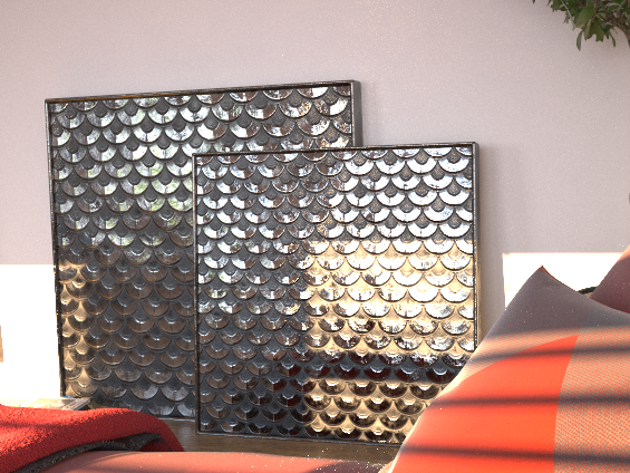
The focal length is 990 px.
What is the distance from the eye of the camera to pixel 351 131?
345 centimetres

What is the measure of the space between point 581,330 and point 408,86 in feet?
7.47

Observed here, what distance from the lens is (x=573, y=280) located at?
3390mm

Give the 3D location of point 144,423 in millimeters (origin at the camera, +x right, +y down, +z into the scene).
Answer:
(-357, 391, 2060)

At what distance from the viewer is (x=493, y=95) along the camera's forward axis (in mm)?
3383

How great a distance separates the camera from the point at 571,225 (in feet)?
11.0

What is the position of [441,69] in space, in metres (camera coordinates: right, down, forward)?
(0.44, -0.58, 3.42)

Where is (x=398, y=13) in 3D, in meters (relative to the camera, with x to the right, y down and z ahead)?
(0.29, -0.77, 3.44)

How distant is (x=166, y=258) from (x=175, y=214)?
171 millimetres

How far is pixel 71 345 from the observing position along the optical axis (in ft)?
12.7

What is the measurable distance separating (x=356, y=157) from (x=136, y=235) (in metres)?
0.94

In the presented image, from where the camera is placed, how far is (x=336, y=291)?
135 inches

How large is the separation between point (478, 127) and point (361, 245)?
57 centimetres

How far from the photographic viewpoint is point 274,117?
3.54 m

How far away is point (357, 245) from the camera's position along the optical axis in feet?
11.1

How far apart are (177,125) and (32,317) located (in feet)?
3.57

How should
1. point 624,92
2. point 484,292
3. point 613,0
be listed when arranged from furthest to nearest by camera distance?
point 484,292
point 624,92
point 613,0

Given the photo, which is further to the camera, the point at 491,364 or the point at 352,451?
the point at 352,451

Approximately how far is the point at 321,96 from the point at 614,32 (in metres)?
1.00

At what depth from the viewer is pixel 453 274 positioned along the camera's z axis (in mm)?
3296

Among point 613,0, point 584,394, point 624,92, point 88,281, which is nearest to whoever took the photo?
point 584,394

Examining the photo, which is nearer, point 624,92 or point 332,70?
point 624,92

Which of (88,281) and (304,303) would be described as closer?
(304,303)
